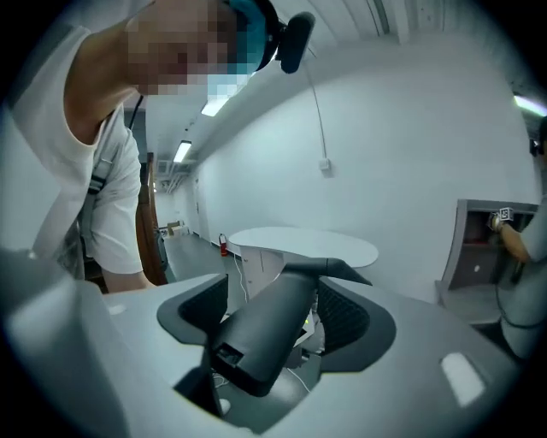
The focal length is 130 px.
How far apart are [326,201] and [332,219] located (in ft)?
0.546

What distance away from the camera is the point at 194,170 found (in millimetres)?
3530

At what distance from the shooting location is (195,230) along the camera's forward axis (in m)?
4.199

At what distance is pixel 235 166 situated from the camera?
1995mm

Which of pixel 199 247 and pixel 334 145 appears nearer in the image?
pixel 334 145

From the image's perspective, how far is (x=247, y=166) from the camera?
1.794 meters

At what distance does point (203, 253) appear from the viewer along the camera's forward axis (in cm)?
301.8

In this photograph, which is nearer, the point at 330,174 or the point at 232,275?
the point at 330,174

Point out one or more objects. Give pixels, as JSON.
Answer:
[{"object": "dark nozzle", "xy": [255, 342]}]

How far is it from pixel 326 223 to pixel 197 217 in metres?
3.976

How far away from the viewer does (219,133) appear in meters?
2.270

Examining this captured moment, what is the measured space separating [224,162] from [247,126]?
2.732 ft

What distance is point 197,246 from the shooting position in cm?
351.2

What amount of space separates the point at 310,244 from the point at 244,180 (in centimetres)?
140.1

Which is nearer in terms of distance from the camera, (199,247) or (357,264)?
(357,264)

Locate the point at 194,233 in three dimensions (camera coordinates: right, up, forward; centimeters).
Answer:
(-319.2, -75.9, 467.6)

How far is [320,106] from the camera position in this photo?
0.973 m

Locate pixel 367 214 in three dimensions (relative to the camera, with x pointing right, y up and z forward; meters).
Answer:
(0.728, 0.005, 0.890)
